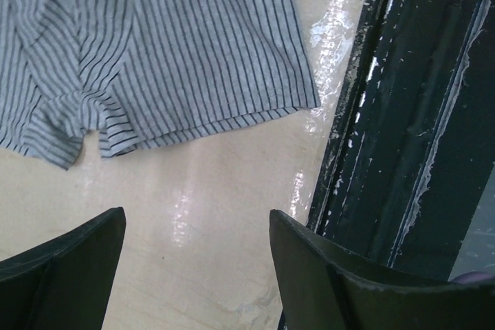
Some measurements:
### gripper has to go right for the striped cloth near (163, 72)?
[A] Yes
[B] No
B

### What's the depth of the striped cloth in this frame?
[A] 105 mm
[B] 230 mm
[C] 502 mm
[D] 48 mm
B

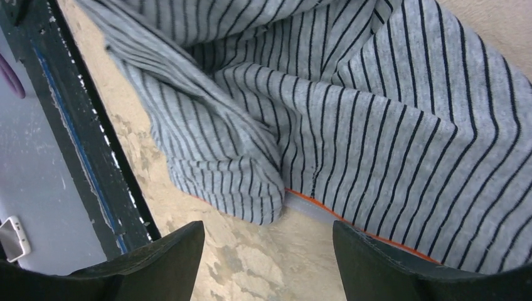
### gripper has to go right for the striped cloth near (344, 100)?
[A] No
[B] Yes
B

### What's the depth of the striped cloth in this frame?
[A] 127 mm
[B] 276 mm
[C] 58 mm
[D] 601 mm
A

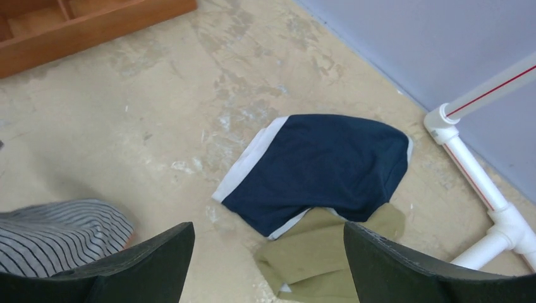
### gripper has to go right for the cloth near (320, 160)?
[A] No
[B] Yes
B

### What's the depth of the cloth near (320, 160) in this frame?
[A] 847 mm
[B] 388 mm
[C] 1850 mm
B

